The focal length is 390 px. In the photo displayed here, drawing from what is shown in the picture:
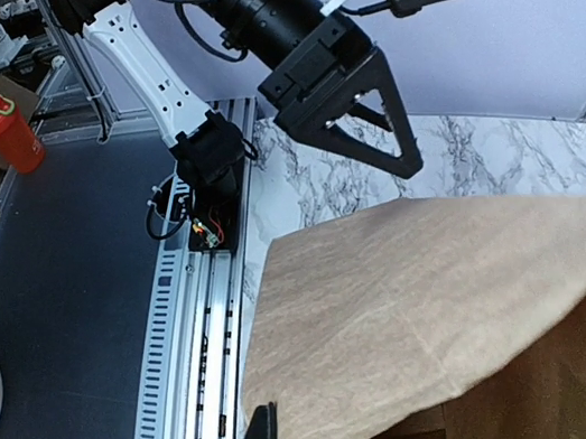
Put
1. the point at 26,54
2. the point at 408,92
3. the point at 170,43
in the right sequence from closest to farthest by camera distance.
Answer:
the point at 170,43 < the point at 408,92 < the point at 26,54

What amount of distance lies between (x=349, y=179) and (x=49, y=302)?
50.1cm

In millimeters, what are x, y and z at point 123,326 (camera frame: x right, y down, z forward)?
(-231, 146, 481)

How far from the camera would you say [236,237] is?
0.540 metres

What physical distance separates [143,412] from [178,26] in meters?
0.586

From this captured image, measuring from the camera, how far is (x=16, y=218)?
0.591 meters

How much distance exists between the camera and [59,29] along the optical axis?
510mm

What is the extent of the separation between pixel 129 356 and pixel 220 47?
50.5 centimetres

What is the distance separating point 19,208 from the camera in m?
0.603

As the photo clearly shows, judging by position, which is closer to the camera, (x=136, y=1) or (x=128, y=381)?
(x=128, y=381)

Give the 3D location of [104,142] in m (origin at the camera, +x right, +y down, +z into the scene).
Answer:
(-0.358, -0.148, 0.670)

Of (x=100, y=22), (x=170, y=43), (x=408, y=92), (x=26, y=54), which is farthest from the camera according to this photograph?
(x=26, y=54)

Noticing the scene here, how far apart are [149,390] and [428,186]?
0.492 meters

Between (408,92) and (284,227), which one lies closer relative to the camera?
(284,227)

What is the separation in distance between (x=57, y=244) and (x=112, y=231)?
10.7 centimetres

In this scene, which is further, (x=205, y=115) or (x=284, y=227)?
(x=284, y=227)

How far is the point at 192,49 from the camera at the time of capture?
2.011ft

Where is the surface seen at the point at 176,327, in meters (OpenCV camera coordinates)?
(-0.151, 0.141, 0.476)

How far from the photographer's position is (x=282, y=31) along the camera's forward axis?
0.684ft

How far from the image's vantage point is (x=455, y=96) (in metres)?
0.671

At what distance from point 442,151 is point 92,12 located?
1.812 feet

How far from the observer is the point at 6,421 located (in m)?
0.400

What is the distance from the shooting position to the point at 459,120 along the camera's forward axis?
2.116ft
